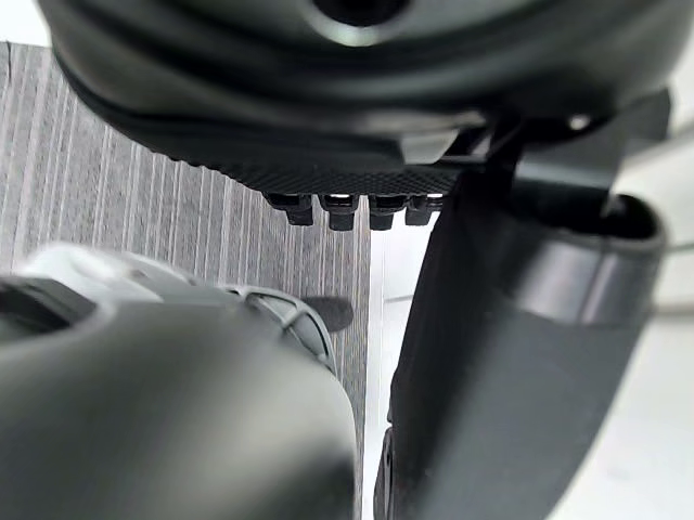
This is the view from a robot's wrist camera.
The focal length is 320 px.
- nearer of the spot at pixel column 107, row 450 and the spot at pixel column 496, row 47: The spot at pixel column 496, row 47.
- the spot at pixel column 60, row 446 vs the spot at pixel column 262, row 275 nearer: The spot at pixel column 60, row 446.
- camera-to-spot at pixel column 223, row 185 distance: 59 cm.
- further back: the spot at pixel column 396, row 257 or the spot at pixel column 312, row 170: The spot at pixel column 396, row 257.
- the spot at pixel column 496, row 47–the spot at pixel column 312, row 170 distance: 4 cm.
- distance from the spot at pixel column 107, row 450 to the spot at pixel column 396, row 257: 45 cm.
